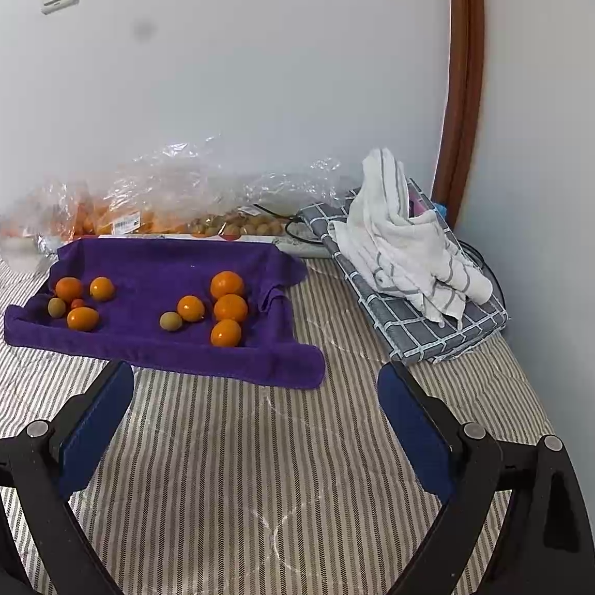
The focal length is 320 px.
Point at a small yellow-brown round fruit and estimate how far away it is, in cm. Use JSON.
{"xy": [170, 320], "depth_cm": 35.5}
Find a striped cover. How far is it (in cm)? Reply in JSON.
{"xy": [222, 486], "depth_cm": 22.3}
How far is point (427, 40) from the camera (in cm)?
43.0
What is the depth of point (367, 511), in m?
0.20
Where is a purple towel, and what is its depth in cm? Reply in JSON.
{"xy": [150, 271], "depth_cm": 45.8}
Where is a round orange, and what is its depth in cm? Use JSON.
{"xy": [225, 283], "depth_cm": 38.6}
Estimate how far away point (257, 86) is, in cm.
50.1
